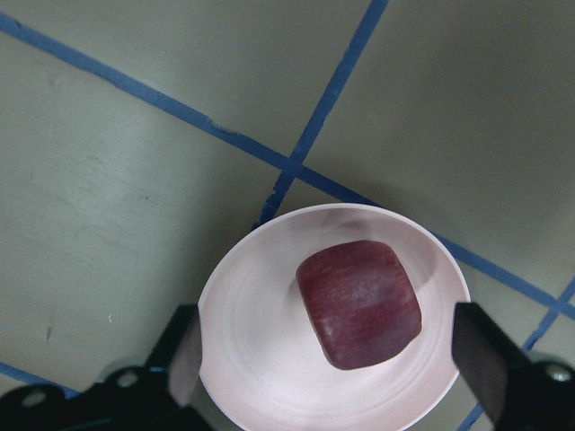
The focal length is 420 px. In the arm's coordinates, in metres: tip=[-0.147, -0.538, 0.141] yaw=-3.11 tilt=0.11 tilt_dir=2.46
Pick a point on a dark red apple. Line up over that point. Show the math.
Dark red apple: pixel (356, 289)
Going straight down, the gripper lands at: (300, 222)
Gap right in the image ≈ 0.028 m
Gap up in the image ≈ -0.027 m
Image right, in the arm's axes = (cos(yaw), sin(yaw)) = (cos(-3.11), sin(-3.11)) = (-1.000, -0.032)
Image up, in the arm's axes = (-sin(yaw), cos(yaw)) = (0.032, -1.000)
Move = gap right × image right + gap up × image up = 0.028 × (-1.000, -0.032) + (-0.027) × (0.032, -1.000) = (-0.029, 0.026) m
Target = tip + move = (-0.147, -0.538) + (-0.029, 0.026) = (-0.176, -0.512) m
Length of the move = √((-0.029)² + 0.026²) = 0.039 m
Lined up already (within 0.02 m)? 0.039 ≥ 0.02, so no
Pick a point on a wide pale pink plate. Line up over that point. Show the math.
Wide pale pink plate: pixel (266, 373)
Going straight down, the gripper lands at: (300, 222)
Gap right in the image ≈ -0.027 m
Gap up in the image ≈ -0.127 m
Image right, in the arm's axes = (cos(yaw), sin(yaw)) = (cos(-3.11), sin(-3.11)) = (-1.000, -0.032)
Image up, in the arm's axes = (-sin(yaw), cos(yaw)) = (0.032, -1.000)
Move = gap right × image right + gap up × image up = -0.027 × (-1.000, -0.032) + (-0.127) × (0.032, -1.000) = (0.023, 0.128) m
Target = tip + move = (-0.147, -0.538) + (0.023, 0.128) = (-0.124, -0.410) m
Length of the move = √(0.023² + 0.128²) = 0.130 m
Lined up already (within 0.02 m)? 0.130 ≥ 0.02, so no
